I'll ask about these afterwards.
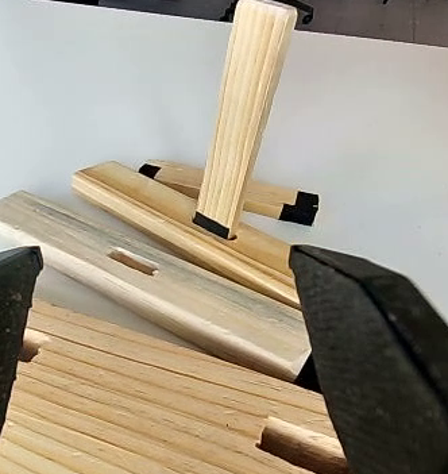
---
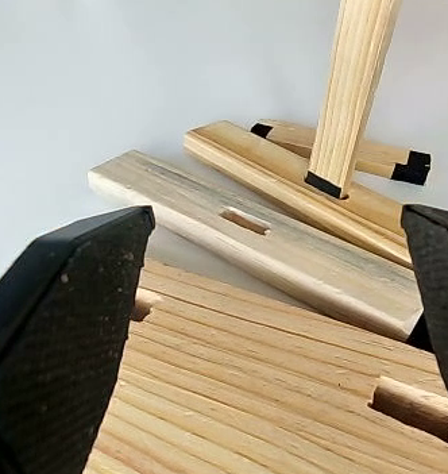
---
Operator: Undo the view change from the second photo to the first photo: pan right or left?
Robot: left
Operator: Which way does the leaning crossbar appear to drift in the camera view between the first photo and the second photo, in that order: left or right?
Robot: right
